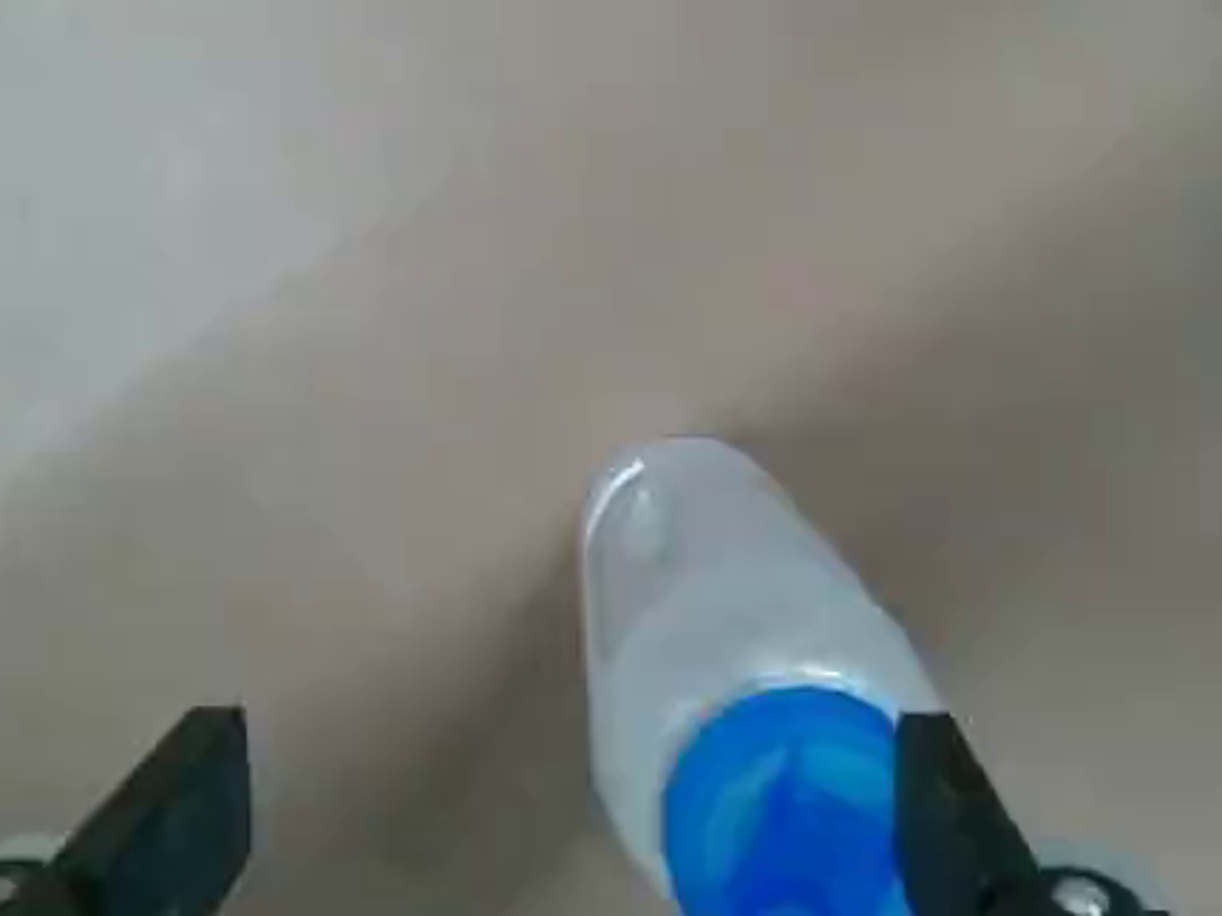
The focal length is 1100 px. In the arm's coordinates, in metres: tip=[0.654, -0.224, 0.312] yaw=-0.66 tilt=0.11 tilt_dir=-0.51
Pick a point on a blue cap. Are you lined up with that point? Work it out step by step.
Blue cap: pixel (781, 795)
Spot straight below the gripper: (552, 410)
Gap right in the picture ≈ 0.043 m
Gap up in the picture ≈ -0.044 m
Picture right, in the arm's axes = (cos(yaw), sin(yaw)) = (cos(-0.66), sin(-0.66)) = (0.790, -0.613)
Picture up, in the arm's axes = (-sin(yaw), cos(yaw)) = (0.613, 0.790)
Move = gap right × picture right + gap up × picture up = 0.043 × (0.790, -0.613) + (-0.044) × (0.613, 0.790) = (0.007, -0.061) m
Goal = tip + move = (0.654, -0.224) + (0.007, -0.061) = (0.661, -0.285) m
Distance to move = √(0.007² + (-0.061)²) = 0.061 m
Lined up (within 0.02 m)? 0.061 ≥ 0.02, so no
